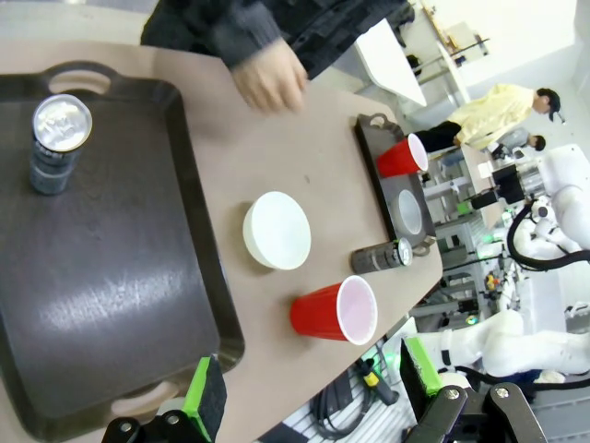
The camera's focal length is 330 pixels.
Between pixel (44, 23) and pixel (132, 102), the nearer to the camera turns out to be pixel (132, 102).
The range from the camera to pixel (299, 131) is 635 mm.
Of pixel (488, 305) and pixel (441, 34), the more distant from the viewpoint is pixel (441, 34).
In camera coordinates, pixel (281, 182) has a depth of 561 mm.
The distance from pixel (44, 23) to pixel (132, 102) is 1159 mm.
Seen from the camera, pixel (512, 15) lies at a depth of 2809 mm.
